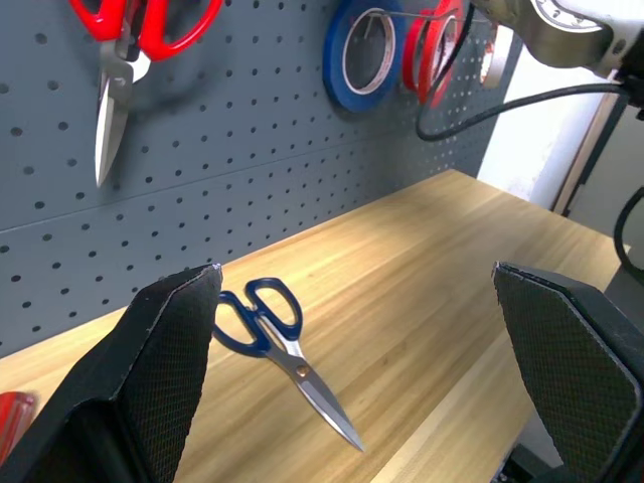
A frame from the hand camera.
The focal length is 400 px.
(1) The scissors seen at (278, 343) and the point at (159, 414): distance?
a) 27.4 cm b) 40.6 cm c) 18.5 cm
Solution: a)
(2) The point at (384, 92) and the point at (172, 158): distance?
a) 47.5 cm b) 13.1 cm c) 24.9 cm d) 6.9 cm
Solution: c)
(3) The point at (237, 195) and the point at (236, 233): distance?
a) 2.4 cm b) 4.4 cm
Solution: b)
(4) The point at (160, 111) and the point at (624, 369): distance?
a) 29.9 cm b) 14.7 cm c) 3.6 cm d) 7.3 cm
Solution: a)
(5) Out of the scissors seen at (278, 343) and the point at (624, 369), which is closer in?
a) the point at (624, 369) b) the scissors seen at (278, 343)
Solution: a)
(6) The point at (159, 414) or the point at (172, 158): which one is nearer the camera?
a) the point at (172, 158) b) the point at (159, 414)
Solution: b)
